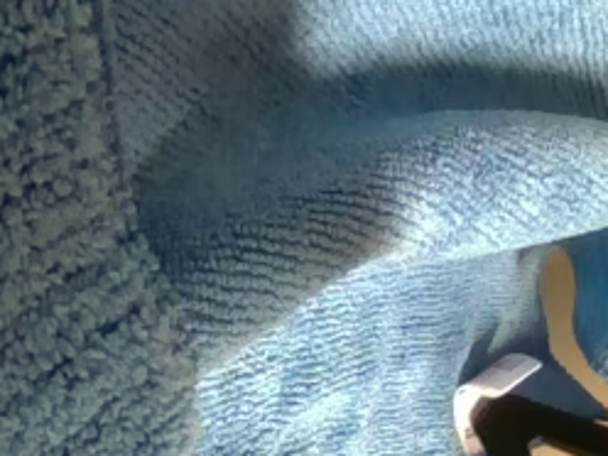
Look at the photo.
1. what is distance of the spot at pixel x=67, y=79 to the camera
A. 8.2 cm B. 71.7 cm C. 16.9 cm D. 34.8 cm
A.
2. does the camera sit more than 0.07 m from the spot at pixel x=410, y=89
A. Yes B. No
A.
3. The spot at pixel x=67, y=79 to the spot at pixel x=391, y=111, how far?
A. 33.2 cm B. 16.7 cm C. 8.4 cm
C.
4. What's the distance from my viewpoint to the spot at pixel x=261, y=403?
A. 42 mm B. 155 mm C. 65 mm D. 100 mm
B.
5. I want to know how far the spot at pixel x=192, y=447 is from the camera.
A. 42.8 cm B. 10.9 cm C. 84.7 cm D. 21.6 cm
B.
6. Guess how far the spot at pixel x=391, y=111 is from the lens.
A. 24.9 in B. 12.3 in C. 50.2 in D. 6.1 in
D.
